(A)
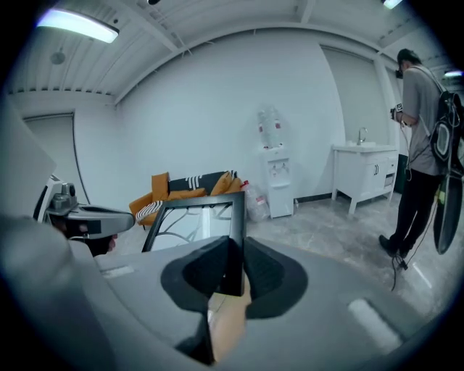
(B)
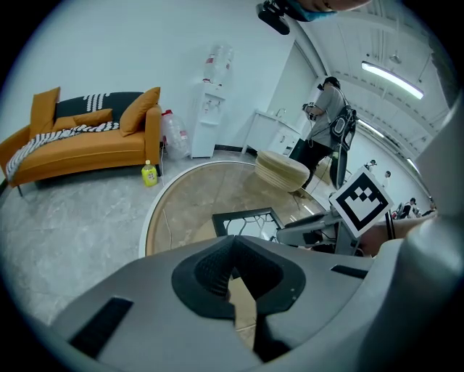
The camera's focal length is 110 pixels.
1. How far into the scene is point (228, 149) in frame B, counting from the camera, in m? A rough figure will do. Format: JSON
{"estimate_m": 1.8}
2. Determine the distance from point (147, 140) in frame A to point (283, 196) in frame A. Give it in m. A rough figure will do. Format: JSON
{"estimate_m": 2.4}
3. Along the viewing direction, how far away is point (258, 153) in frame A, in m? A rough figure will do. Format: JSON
{"estimate_m": 1.4}
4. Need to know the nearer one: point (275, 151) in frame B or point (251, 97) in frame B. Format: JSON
{"estimate": "point (251, 97) in frame B"}
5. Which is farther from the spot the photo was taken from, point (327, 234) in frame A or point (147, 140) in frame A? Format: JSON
{"estimate": "point (147, 140) in frame A"}
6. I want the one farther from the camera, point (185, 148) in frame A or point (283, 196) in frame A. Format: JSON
{"estimate": "point (185, 148) in frame A"}
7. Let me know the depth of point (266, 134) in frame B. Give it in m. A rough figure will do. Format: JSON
{"estimate_m": 1.6}
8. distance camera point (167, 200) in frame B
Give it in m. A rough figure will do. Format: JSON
{"estimate_m": 0.2}
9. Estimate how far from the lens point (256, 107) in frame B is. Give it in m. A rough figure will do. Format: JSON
{"estimate_m": 1.6}
